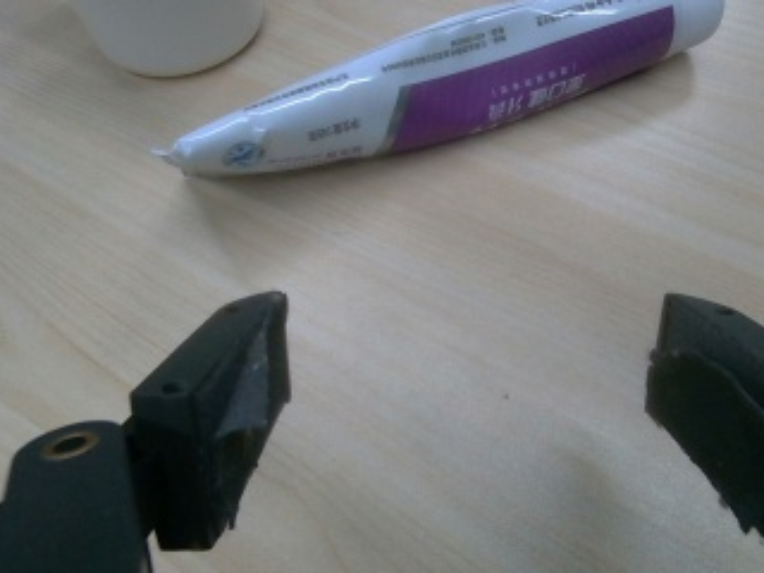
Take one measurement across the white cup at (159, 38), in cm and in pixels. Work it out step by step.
True span ≈ 6.0 cm
Opposite edges: (94, 38), (251, 38)
Span in the image = 251 − 94 = 157 px
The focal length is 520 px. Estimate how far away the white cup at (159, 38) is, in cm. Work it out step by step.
Distance from the camera = focal length × true span ÷ span in the image = 520 × 6.0 ÷ 157 = 19.9 cm
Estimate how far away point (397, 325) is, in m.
0.148
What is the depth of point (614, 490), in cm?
12.2
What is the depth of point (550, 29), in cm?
17.0
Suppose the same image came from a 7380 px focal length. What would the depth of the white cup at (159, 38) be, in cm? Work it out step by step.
Distance from the camera = focal length × true span ÷ span in the image = 7380 × 6.0 ÷ 157 = 282.0 cm
